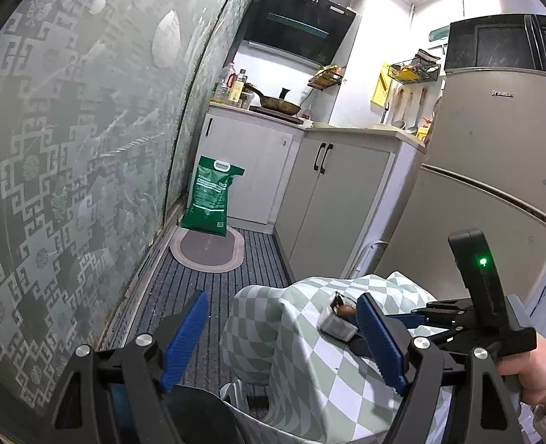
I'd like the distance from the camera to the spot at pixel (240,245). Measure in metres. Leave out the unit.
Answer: 1.295
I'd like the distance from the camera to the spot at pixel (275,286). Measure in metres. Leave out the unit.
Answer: 1.033
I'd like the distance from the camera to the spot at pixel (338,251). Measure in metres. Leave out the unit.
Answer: 0.709
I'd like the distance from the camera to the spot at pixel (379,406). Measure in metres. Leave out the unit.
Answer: 0.126
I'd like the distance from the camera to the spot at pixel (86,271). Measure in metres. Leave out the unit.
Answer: 0.313
